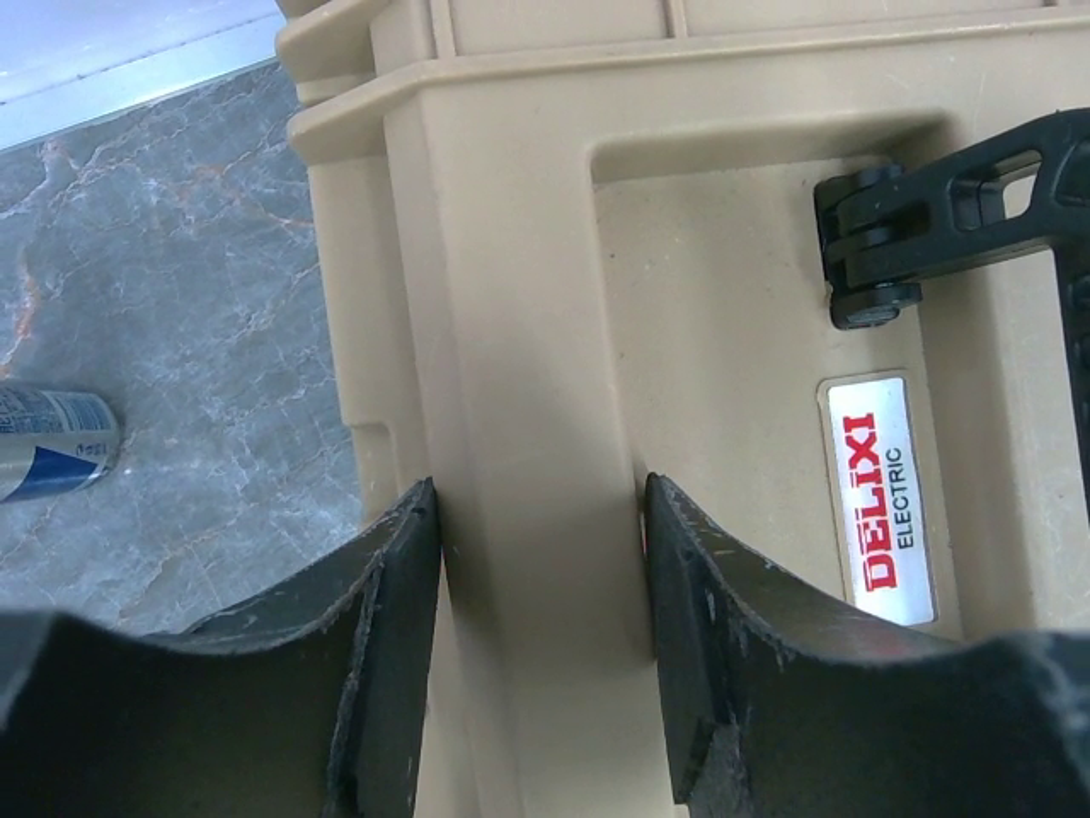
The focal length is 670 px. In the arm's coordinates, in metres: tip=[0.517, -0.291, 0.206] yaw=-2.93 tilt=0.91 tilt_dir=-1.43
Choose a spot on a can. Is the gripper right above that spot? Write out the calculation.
Can: at (50, 442)
Where the gripper would land: (546, 498)
Error right in the picture ≈ -0.192 m
Error up in the picture ≈ 0.013 m
Picture right, in the arm's axes = (cos(yaw), sin(yaw)) = (cos(-2.93), sin(-2.93)) = (-0.978, -0.210)
Picture up, in the arm's axes = (-sin(yaw), cos(yaw)) = (0.210, -0.978)
Move = error right × picture right + error up × picture up = -0.192 × (-0.978, -0.210) + 0.013 × (0.210, -0.978) = (0.191, 0.028) m
Target = tip + move = (0.517, -0.291) + (0.191, 0.028) = (0.708, -0.263) m
Distance to move = √(0.191² + 0.028²) = 0.193 m
Lined up (within 0.02 m)? 0.193 ≥ 0.02, so no
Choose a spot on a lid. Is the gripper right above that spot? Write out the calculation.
Lid: at (511, 256)
Where the gripper would land: (546, 498)
Error right in the picture ≈ -0.008 m
Error up in the picture ≈ 0.051 m
Picture right, in the arm's axes = (cos(yaw), sin(yaw)) = (cos(-2.93), sin(-2.93)) = (-0.978, -0.210)
Picture up, in the arm's axes = (-sin(yaw), cos(yaw)) = (0.210, -0.978)
Move = error right × picture right + error up × picture up = -0.008 × (-0.978, -0.210) + 0.051 × (0.210, -0.978) = (0.019, -0.048) m
Target = tip + move = (0.517, -0.291) + (0.019, -0.048) = (0.536, -0.339) m
Distance to move = √(0.019² + (-0.048)²) = 0.052 m
Lined up (within 0.02 m)? 0.052 ≥ 0.02, so no
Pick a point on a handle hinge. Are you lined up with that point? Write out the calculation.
Handle hinge: at (954, 188)
Where the gripper would land: (546, 498)
Error right in the picture ≈ 0.081 m
Error up in the picture ≈ 0.064 m
Picture right, in the arm's axes = (cos(yaw), sin(yaw)) = (cos(-2.93), sin(-2.93)) = (-0.978, -0.210)
Picture up, in the arm's axes = (-sin(yaw), cos(yaw)) = (0.210, -0.978)
Move = error right × picture right + error up × picture up = 0.081 × (-0.978, -0.210) + 0.064 × (0.210, -0.978) = (-0.066, -0.080) m
Target = tip + move = (0.517, -0.291) + (-0.066, -0.080) = (0.451, -0.371) m
Distance to move = √((-0.066)² + (-0.080)²) = 0.104 m
Lined up (within 0.02 m)? 0.104 ≥ 0.02, so no
